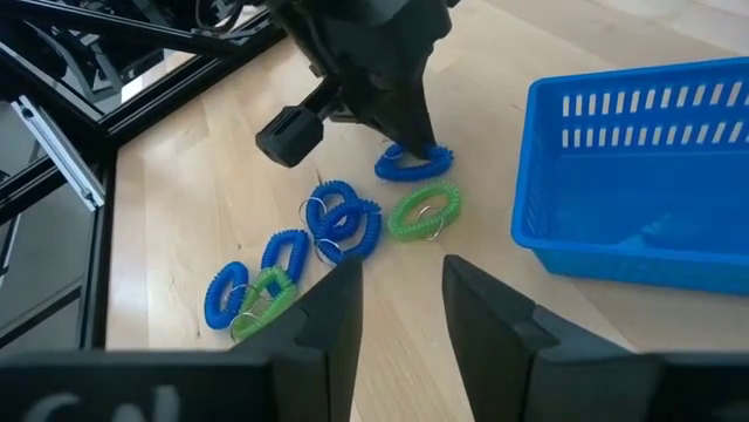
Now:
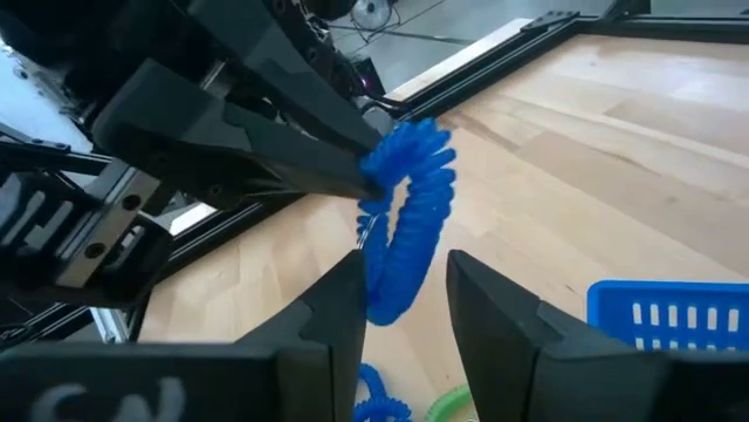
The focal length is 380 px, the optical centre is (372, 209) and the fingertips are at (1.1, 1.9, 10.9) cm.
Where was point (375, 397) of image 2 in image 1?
[348, 200]
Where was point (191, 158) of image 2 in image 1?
out of view
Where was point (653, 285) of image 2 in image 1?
[581, 77]
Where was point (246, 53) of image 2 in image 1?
out of view
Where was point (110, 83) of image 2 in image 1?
out of view
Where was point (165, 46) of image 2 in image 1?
out of view
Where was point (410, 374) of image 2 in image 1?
[376, 182]
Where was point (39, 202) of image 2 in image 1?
out of view
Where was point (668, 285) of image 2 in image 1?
[594, 76]
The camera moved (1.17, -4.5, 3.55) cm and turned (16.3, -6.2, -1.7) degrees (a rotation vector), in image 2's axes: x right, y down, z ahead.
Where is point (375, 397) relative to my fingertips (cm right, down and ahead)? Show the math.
Match in image 1: (348, 200)
Lens distortion: small
With the camera's turn undone = (348, 200) rotated by (-16.3, 6.2, 1.7) degrees = (388, 310)
Parallax in y = 310 − 397 = -87 px
Pixels from centre = 310 − 209 = 101 px
Depth = (focal length × move down − pixels from centre × move ahead) / parallax = (380 × (-4.5) − 101 × 3.55) / (-87) = (-1710 − 358.55) / (-87) = -2068.55 / (-87) = 23.8 cm
Right of the camera = (x − centre x) × depth / focal length = (375 − 372) × 23.8 / 380 = 0.2 cm
Down from the camera = (y − centre y) × depth / focal length = (397 − 209) × 23.8 / 380 = 11.8 cm
From the fingertips = (right, down, depth) − fingertips = (0.2, 11.8, 23.8) − (1.1, 1.9, 10.9) = (-0.9, 9.9, 12.9) cm
Between the fingers? no
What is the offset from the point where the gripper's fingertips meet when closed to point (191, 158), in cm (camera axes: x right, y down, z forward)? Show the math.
Match in image 1: out of view, so can't triangulate
Estimated depth ≈ 12.3 cm
Right of the camera = (x − centre x) × depth / focal length = (191 − 372) × 12.3 / 380 = -5.9 cm
Down from the camera = (y − centre y) × depth / focal length = (158 − 209) × 12.3 / 380 = -1.7 cm
From the fingertips = (right, down, depth) − fingertips = (-5.9, -1.7, 12.3) − (1.1, 1.9, 10.9) = (-7.0, -3.6, 1.4) cm
Between the fingers? no
